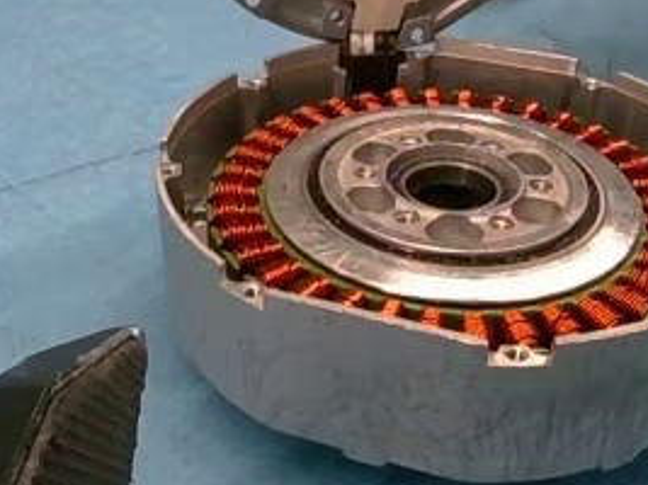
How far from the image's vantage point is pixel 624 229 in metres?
0.141

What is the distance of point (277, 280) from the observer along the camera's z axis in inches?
5.15

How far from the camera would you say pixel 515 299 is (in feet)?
0.419

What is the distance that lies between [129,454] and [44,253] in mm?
80

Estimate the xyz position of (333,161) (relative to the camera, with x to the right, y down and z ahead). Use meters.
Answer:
(0.002, -0.013, 0.150)

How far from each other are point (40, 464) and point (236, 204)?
0.249 feet

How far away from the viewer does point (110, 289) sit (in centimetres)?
16.6

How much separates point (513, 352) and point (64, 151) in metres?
0.121

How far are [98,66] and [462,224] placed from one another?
0.127 metres

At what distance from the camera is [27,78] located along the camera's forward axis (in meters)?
0.228

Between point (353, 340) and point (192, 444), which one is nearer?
point (353, 340)

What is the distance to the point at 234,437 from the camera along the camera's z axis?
0.139 metres

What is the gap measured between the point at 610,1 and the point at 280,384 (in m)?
0.181

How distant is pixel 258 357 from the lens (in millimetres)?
124

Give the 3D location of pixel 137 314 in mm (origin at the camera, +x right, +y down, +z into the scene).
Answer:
(-31, 12, 161)

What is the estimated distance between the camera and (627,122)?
0.167 metres

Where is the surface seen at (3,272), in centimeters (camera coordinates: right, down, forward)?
(-5.6, 0.5, 17.0)

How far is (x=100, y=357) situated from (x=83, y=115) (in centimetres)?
13.1

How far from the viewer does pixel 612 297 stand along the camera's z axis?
0.425 ft
